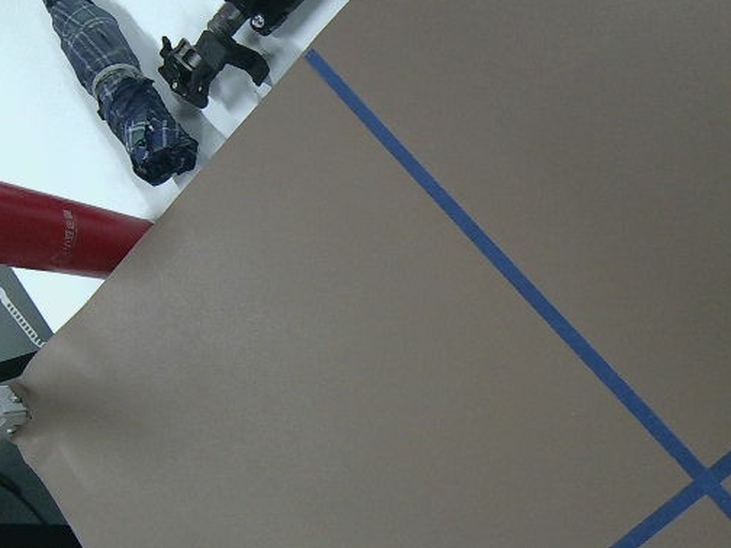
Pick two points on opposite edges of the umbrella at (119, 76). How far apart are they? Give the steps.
Actual size ≈ 5.1 cm
Endpoints: (92, 95), (138, 64)
Size in the image = √((138 - 92)² + (95 - 64)²) = 55 px
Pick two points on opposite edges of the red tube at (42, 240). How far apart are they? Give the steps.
Actual size ≈ 5.9 cm
Endpoints: (36, 268), (54, 197)
Size in the image = √((54 - 36)² + (268 - 197)²) = 73 px
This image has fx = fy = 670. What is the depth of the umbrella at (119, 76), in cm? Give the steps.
Distance = focal length · actual size / size in the image = 670 · 5.1 / 55 = 62.1 cm
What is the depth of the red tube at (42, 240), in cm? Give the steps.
Distance = focal length · actual size / size in the image = 670 · 5.9 / 73 = 54.2 cm
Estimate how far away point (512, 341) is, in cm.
43.6
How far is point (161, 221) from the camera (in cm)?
52.9
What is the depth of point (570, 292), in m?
0.426
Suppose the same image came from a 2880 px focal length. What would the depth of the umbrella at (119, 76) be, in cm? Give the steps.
Distance = focal length · actual size / size in the image = 2880 · 5.1 / 55 = 267.1 cm
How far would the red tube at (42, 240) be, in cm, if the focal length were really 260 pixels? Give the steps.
Distance = focal length · actual size / size in the image = 260 · 5.9 / 73 = 21.0 cm
